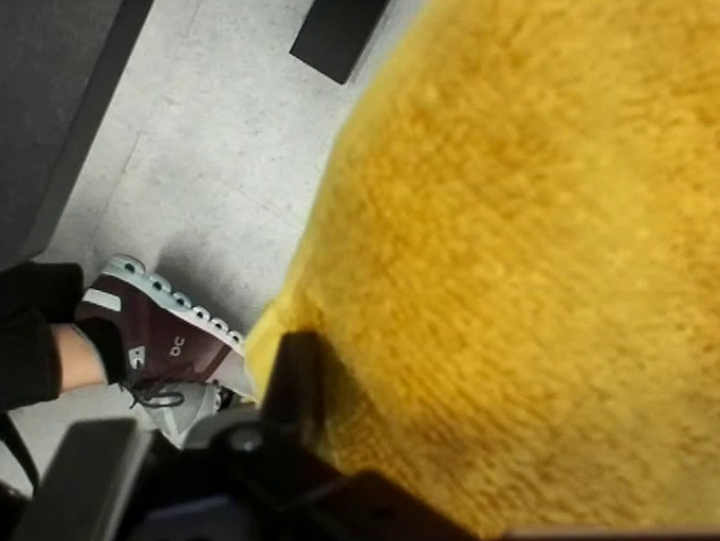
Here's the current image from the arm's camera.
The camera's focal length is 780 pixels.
1. Compute the depth of the point at <565, 110> in camera coordinates. I need it in millimeters.
About 124 mm.
2. Compute the depth of the towel @ <620, 183> in camera coordinates. I need it in millimeters.
About 126 mm.
3. Compute the depth of the point at <158, 86> in camera coordinates. I need it in millimeters.
About 926 mm.
4. Compute the depth of the point at <279, 46> in camera coordinates. I need it in millimeters.
About 881 mm.
5. Compute the depth of the point at <315, 128> in camera coordinates. I need it in millimeters.
About 898 mm.
6. Compute the depth of the point at <405, 272> in camera coordinates. I need it in millimeters.
About 131 mm.
7. how about the point at <496, 22>, is it farther than 290 mm from the camera
Return a boolean.
False
8. The point at <62, 302> is how far from the camera (millimeters)?
About 886 mm.
